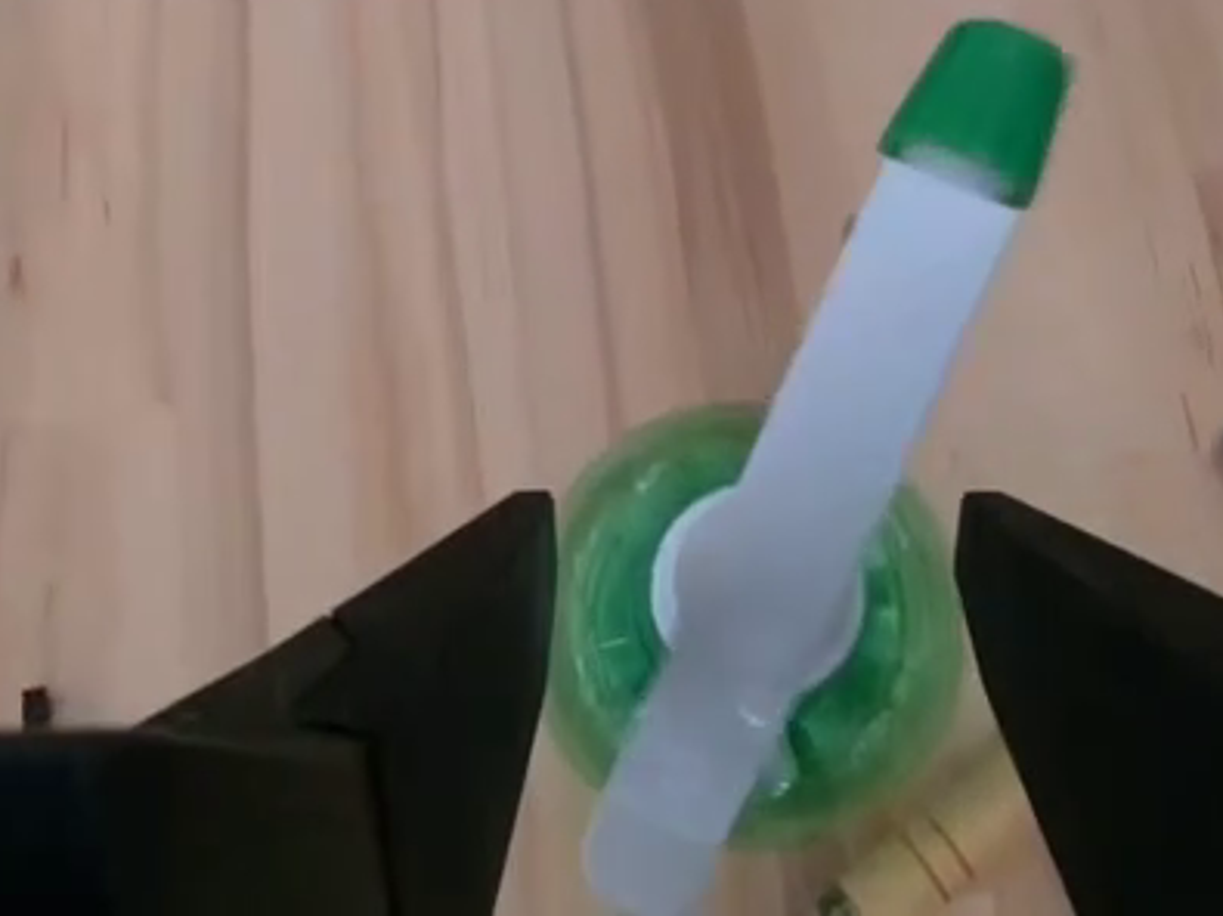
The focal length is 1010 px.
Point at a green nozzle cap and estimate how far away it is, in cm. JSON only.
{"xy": [979, 109], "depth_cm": 9.2}
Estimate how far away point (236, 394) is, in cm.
26.2
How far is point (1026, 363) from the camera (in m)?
0.26
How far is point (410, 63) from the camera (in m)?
0.29
